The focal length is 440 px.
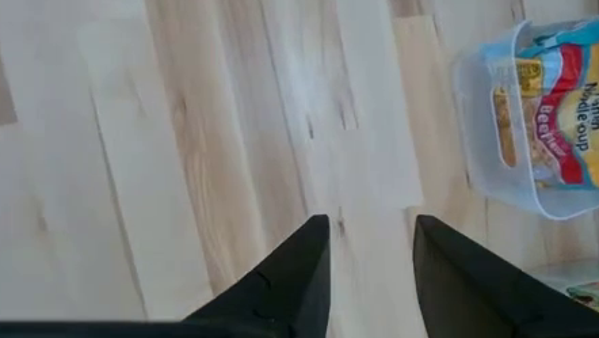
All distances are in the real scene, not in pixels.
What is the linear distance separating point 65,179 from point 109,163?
2.7 cm

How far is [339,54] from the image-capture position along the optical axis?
1.089 feet

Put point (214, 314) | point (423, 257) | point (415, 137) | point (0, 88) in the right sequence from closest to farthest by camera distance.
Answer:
point (214, 314), point (423, 257), point (0, 88), point (415, 137)

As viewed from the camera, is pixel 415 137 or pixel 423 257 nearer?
pixel 423 257

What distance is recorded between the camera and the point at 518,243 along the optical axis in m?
0.39

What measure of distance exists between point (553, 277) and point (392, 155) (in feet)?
0.59

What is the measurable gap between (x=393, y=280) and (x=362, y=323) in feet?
0.14

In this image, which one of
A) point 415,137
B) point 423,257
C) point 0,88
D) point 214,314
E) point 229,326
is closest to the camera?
point 229,326

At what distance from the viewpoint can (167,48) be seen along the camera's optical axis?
29.9 centimetres

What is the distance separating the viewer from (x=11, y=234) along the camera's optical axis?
284 millimetres

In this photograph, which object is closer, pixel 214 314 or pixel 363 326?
pixel 214 314

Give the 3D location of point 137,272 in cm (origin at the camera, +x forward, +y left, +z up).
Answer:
(30.5, 10.7, -6.9)

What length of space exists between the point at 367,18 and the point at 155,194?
20.3 cm

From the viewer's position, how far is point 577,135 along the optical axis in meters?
0.31

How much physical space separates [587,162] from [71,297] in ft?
1.21

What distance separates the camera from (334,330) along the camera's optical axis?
0.34 m

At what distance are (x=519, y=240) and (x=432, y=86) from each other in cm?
16.3

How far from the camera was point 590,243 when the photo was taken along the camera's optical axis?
406 millimetres

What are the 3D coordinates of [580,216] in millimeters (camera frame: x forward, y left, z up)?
(403, -270, -46)

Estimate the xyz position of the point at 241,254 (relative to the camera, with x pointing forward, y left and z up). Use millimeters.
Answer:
(323, 40, -61)

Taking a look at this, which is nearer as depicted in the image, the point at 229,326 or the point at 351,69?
the point at 229,326

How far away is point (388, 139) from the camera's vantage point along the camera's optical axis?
34.7 cm

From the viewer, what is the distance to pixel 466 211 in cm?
37.0
